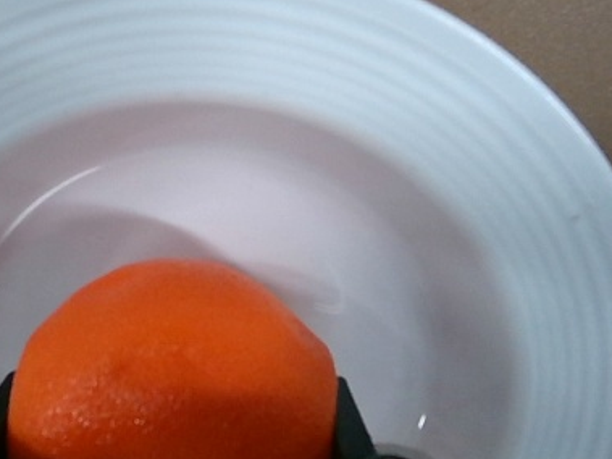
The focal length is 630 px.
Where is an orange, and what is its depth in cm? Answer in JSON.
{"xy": [173, 406], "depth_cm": 11.1}
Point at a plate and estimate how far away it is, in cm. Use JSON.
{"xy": [228, 67], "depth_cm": 14.4}
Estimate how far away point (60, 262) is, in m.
0.167
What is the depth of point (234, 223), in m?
0.160
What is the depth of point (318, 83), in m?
0.143
